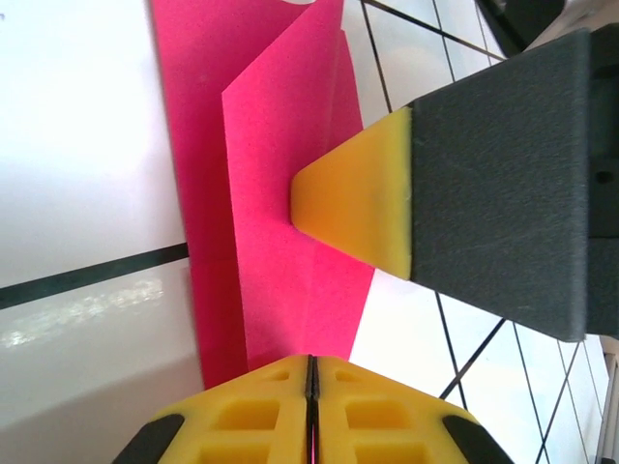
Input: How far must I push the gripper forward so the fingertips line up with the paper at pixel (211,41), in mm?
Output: Still 60 mm.
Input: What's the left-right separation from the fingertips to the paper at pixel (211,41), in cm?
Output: My estimate is 3.1 cm to the left.
